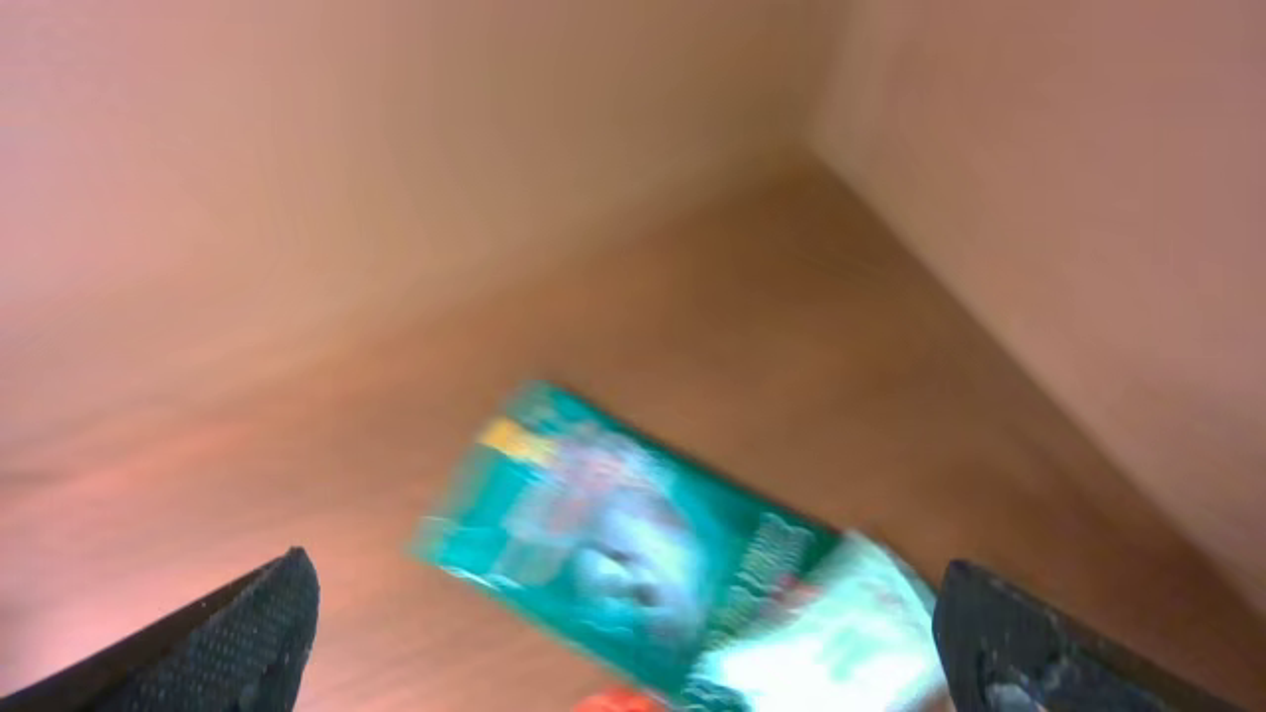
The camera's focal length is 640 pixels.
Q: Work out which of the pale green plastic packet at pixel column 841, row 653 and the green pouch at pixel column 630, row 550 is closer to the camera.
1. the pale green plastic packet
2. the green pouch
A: 1. the pale green plastic packet
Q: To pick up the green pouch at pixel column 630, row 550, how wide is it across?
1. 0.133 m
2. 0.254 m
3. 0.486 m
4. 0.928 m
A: 1. 0.133 m
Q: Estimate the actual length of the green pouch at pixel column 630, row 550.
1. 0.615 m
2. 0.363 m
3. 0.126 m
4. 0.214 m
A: 4. 0.214 m
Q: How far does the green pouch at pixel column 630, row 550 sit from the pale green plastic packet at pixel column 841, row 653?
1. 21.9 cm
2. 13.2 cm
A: 2. 13.2 cm
